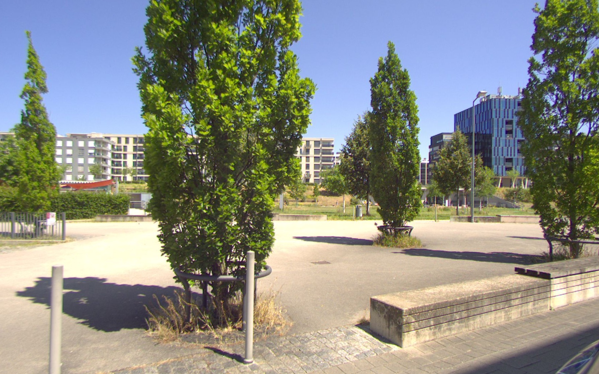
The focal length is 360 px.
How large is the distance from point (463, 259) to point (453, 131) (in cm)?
2677

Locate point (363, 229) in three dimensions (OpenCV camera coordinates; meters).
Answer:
(3.04, 1.96, 17.37)

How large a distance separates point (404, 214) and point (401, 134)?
275cm

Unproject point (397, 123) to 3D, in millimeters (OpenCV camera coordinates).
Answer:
(3246, -2039, 12171)

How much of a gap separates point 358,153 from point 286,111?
79.8ft

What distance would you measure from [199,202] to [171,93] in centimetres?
112

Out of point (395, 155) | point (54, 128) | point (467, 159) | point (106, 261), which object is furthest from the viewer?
point (467, 159)

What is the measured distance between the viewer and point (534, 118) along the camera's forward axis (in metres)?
9.48

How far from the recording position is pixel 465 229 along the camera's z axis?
17220mm

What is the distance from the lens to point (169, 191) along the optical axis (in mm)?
4283

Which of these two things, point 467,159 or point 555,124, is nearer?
point 555,124

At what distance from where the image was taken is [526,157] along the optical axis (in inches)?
388

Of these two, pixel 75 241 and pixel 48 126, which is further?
pixel 48 126

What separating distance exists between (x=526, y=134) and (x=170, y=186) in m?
9.35

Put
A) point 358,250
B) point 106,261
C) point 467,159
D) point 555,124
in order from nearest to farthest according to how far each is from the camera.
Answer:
1. point 106,261
2. point 555,124
3. point 358,250
4. point 467,159

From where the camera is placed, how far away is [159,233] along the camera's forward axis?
4235 millimetres

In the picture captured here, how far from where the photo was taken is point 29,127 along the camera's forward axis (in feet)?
41.3

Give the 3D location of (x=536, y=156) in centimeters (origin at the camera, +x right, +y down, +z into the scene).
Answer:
(606, -74, 956)

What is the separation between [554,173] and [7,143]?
34581 mm

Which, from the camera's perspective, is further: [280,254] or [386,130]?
[386,130]

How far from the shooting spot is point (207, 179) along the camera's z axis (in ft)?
14.6

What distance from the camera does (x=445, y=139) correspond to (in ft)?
112

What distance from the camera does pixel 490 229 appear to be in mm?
17589
